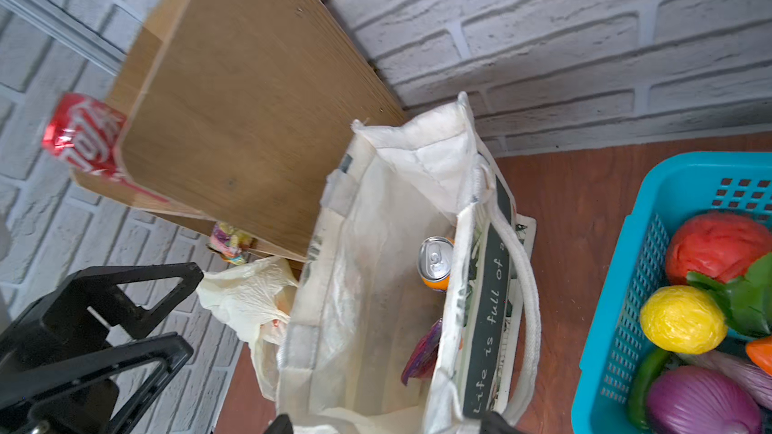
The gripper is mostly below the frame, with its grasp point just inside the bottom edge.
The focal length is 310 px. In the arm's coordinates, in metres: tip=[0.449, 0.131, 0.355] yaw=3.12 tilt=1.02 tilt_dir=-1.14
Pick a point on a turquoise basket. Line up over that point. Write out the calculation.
Turquoise basket: at (702, 175)
Where the gripper would land: (555, 402)
Offset right in the image: about 0.163 m
Offset up in the image: about 0.173 m
Image right, in the arm's axes = (cos(yaw), sin(yaw)) = (cos(3.12), sin(3.12)) = (-1.000, 0.022)
Image up, in the arm's axes = (-sin(yaw), cos(yaw)) = (-0.022, -1.000)
Move = offset right * image right + offset up * image up = 0.163 * (-1.000, 0.022) + 0.173 * (-0.022, -1.000) = (-0.167, -0.169) m
Target = tip + move = (0.449, 0.131) + (-0.167, -0.169) = (0.282, -0.038) m
Length of the move = sqrt((-0.167)^2 + (-0.169)^2) = 0.238 m
Lined up before moving (within 0.02 m)? 0.238 >= 0.02, so no
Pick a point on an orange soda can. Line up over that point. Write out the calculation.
Orange soda can: at (435, 251)
Where the gripper would land: (555, 402)
Offset right in the image: about -0.083 m
Offset up in the image: about 0.158 m
Image right, in the arm's axes = (cos(yaw), sin(yaw)) = (cos(3.12), sin(3.12)) = (-1.000, 0.022)
Image up, in the arm's axes = (-sin(yaw), cos(yaw)) = (-0.022, -1.000)
Move = offset right * image right + offset up * image up = -0.083 * (-1.000, 0.022) + 0.158 * (-0.022, -1.000) = (0.080, -0.160) m
Target = tip + move = (0.449, 0.131) + (0.080, -0.160) = (0.529, -0.029) m
Length of the move = sqrt(0.080^2 + (-0.160)^2) = 0.179 m
Lined up before moving (within 0.02 m)? 0.179 >= 0.02, so no
